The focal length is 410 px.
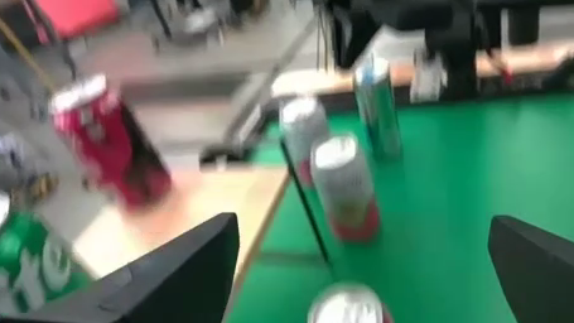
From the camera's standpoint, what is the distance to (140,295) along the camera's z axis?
0.065m

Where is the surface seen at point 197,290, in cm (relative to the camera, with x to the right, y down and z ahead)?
(-1.7, 2.5, 8.2)

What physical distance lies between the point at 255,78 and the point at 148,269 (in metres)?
3.110

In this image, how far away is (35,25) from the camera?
400.6 centimetres

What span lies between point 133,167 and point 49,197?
2.571 m

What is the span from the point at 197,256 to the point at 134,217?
0.366 metres

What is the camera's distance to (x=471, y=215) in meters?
0.472

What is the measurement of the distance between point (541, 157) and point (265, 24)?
387.4cm

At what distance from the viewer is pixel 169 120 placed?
297.0 centimetres

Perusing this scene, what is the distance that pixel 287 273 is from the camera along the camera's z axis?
0.493m

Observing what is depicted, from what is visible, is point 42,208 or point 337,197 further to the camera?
point 42,208

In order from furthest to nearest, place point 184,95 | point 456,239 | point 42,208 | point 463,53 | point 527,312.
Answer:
point 184,95 > point 42,208 > point 463,53 > point 456,239 > point 527,312

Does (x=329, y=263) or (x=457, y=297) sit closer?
(x=457, y=297)

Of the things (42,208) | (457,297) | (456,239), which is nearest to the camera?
(457,297)

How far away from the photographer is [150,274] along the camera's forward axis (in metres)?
0.073

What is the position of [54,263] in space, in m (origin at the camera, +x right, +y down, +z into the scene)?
(-0.136, 0.060, 0.254)

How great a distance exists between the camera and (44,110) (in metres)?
3.674

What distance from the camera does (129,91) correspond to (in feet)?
11.987

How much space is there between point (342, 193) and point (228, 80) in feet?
9.540

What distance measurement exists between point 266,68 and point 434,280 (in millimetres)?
2928

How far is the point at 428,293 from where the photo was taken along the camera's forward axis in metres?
0.410

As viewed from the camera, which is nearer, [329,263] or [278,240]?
[329,263]

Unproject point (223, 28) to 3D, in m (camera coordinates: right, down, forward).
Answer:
(-0.649, -1.391, 4.343)
